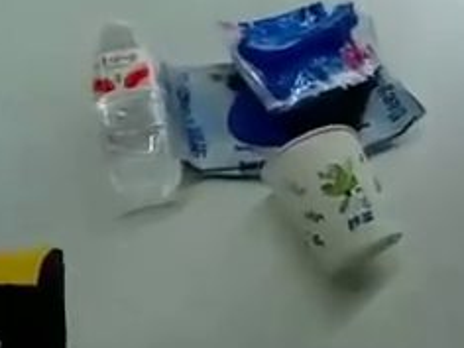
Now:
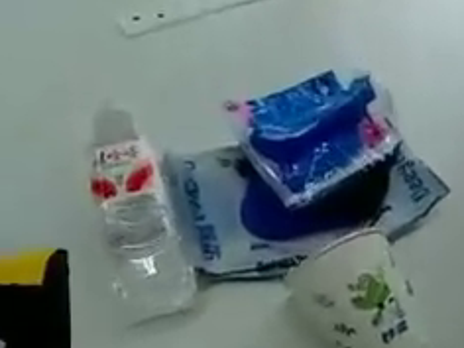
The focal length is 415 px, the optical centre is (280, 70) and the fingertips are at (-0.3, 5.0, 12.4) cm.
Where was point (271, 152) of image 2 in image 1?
[258, 61]
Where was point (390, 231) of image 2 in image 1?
[367, 144]
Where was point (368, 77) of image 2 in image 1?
[352, 5]
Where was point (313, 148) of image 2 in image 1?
[297, 63]
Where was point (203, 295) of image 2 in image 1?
[188, 190]
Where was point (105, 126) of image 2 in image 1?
[108, 38]
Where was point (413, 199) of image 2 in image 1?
[391, 118]
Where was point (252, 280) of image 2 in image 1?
[235, 178]
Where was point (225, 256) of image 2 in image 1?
[210, 155]
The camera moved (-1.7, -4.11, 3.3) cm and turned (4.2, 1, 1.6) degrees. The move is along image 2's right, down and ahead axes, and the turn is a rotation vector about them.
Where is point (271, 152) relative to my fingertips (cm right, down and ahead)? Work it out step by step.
In image 1: (258, 61)
Lens distortion: small
Without the rotation = (258, 61) rotated by (-4.2, -1, -1.6) degrees = (251, 92)
Disparity in y = 92 − 152 = -60 px
Pixels from centre = 92 − 70 = 22 px
Depth = (focal length × move down − pixels from centre × move ahead) ÷ disparity = (415 × (-4.11) − 22 × 3.3) ÷ (-60) = (-1705.65 − 72.6) ÷ (-60) = -1778.25 ÷ (-60) = 29.6 cm
Right of the camera = (x − centre x) × depth ÷ focal length = (271 − 280) × 29.6 ÷ 415 = -0.6 cm
Down from the camera = (y − centre y) × depth ÷ focal length = (152 − 70) × 29.6 ÷ 415 = 5.8 cm
From the fingertips = (right, down, depth) − fingertips = (-0.6, 5.8, 29.6) − (-0.3, 5.0, 12.4) = (-0.3, 0.8, 17.2) cm
Between the fingers? no
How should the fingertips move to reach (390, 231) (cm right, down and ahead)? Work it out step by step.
In image 1: (367, 144)
Lens distortion: too large to triangulate
Depth ≈ 29.7 cm
Right of the camera ≈ 8.5 cm
Down from the camera ≈ 12.5 cm
From the fingertips = (right, down, depth) − fingertips = (8.5, 12.5, 29.7) − (-0.3, 5.0, 12.4) = (8.8, 7.5, 17.3) cm
Between the fingers? no
